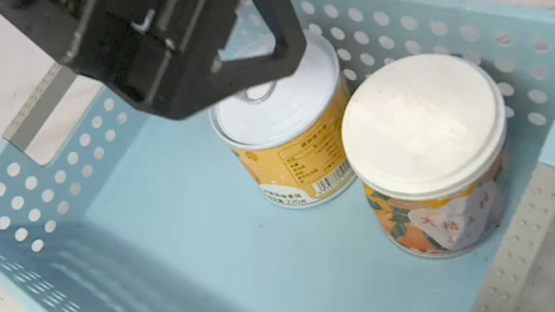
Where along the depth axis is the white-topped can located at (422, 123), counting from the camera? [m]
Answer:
around 0.237m
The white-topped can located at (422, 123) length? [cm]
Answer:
around 9.1cm
